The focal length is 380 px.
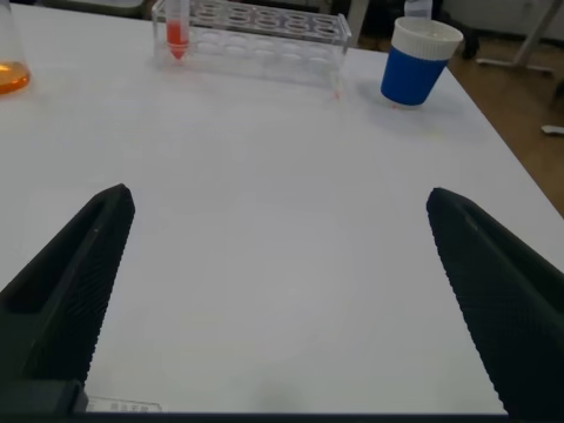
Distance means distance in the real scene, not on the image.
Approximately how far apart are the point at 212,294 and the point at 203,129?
0.676ft

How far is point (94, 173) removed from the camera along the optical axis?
1.070 ft

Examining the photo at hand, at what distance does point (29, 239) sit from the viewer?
0.867ft

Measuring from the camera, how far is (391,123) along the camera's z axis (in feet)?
1.541

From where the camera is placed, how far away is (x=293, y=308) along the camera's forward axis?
0.261 metres

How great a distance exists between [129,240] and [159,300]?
0.193ft

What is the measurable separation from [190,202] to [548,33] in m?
4.250

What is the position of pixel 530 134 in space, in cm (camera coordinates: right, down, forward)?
(133.5, -41.5, 215.8)

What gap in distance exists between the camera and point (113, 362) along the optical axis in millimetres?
213

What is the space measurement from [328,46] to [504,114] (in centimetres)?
219.7

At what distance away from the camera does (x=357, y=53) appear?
2.052ft

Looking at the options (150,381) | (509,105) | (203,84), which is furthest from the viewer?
(509,105)

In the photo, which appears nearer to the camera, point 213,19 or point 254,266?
point 254,266

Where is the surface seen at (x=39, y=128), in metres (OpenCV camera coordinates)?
(-0.242, -0.083, 0.361)

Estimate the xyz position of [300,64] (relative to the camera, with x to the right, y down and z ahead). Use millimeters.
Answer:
(23, -193, 504)

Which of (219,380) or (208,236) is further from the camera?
(208,236)

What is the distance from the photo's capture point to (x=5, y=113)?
0.370 metres

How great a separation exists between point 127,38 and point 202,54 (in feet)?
0.442

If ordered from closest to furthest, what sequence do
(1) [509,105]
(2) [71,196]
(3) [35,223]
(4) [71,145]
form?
(3) [35,223], (2) [71,196], (4) [71,145], (1) [509,105]

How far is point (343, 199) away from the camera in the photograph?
1.158ft

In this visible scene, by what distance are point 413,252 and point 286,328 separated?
0.432ft

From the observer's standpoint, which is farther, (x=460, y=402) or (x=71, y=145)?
(x=71, y=145)

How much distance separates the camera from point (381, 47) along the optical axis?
2836 mm
